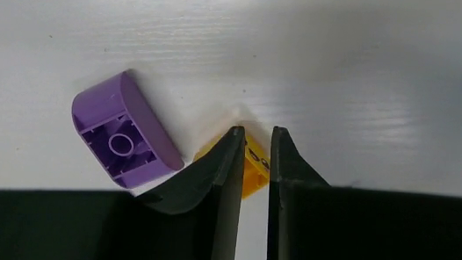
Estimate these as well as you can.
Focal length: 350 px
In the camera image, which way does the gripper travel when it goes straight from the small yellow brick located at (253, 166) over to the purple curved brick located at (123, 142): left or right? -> Left.
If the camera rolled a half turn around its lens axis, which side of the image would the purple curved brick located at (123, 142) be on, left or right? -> Right.
